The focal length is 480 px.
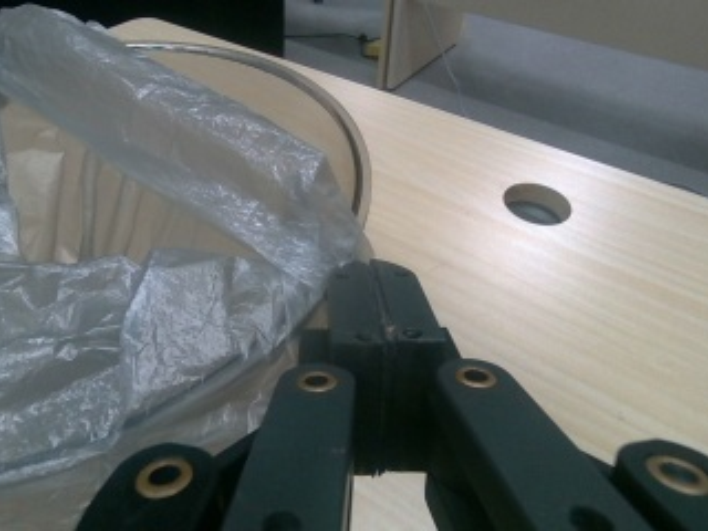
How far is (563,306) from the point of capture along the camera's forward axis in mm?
305

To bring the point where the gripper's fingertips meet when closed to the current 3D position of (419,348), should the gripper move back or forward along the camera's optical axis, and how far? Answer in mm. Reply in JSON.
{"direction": "back", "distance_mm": 31}

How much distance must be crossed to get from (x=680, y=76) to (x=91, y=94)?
7.933 feet

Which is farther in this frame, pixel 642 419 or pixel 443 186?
pixel 443 186

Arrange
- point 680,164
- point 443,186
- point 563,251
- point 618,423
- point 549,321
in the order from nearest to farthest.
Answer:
1. point 618,423
2. point 549,321
3. point 563,251
4. point 443,186
5. point 680,164

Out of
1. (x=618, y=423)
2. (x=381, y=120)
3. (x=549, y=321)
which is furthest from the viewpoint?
(x=381, y=120)

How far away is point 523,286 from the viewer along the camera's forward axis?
0.315 metres

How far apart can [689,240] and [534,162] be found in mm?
124

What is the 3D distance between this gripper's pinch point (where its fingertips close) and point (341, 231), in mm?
47

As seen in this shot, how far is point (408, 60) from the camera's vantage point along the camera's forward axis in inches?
71.47

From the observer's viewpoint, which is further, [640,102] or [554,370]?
[640,102]

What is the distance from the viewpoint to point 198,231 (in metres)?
0.162

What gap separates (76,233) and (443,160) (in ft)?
0.999

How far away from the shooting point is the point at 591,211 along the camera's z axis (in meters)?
0.371

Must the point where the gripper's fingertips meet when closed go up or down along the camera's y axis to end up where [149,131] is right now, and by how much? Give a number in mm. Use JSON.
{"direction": "up", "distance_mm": 56}

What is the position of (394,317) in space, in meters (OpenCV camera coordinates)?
(0.007, 0.010, 0.089)

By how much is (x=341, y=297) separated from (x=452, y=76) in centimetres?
201.4

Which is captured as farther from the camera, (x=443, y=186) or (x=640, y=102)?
(x=640, y=102)

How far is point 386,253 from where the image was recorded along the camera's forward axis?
1.082ft

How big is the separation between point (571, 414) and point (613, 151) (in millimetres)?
1611

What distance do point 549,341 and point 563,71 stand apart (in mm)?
2028

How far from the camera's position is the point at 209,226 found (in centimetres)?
16.0

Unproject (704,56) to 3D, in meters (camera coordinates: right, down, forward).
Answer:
(0.869, -0.520, 1.252)

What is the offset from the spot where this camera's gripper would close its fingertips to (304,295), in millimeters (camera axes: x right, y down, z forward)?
(-15, 0, 20)

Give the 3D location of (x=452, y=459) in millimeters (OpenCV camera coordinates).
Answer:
(14, 29, 72)

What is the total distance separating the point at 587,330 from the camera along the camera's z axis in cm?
29.4

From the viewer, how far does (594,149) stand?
1621 mm
